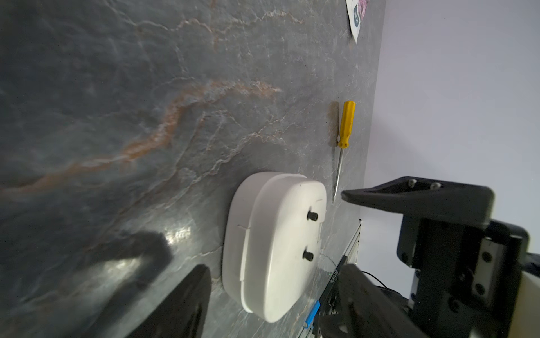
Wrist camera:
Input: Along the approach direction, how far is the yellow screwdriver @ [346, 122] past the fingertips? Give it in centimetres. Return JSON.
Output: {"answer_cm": 22.7}
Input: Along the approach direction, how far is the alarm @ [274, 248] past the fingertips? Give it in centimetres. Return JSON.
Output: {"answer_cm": 1.5}
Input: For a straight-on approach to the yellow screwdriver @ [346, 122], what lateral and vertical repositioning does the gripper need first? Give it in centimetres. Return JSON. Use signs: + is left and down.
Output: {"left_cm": -11.4, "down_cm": -1.2}
